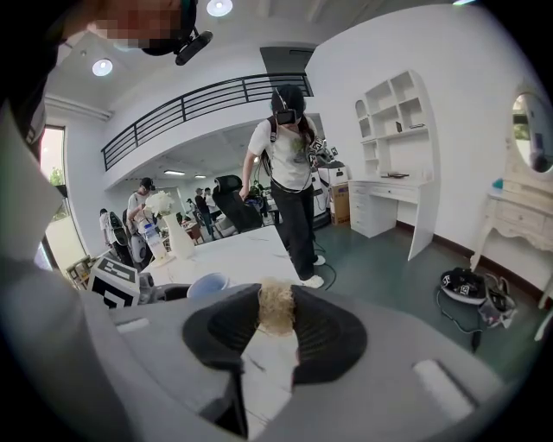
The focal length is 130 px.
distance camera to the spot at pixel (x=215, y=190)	116.8 centimeters
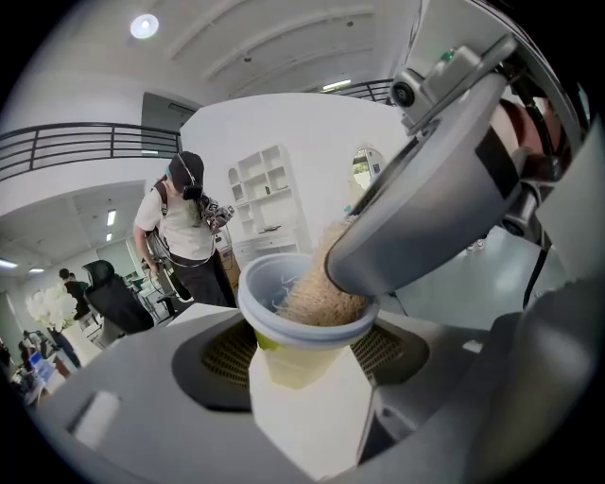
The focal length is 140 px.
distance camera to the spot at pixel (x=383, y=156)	159.9 centimeters
